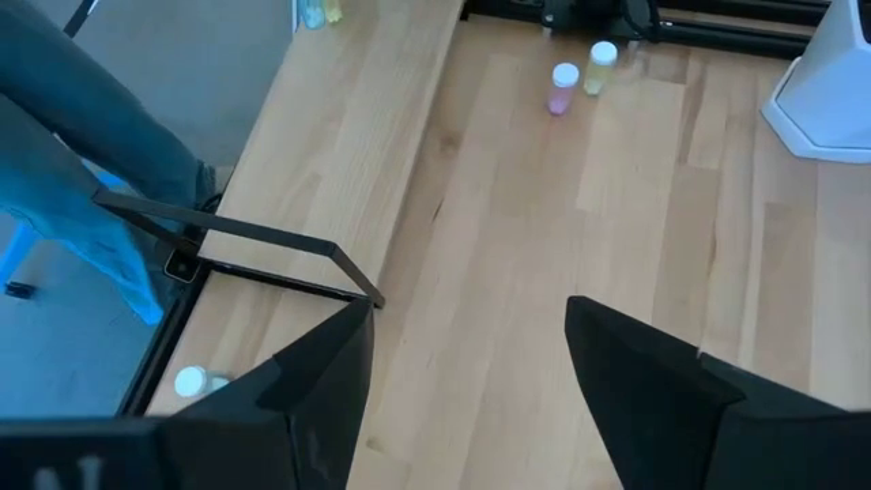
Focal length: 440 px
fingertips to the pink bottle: 43.4cm
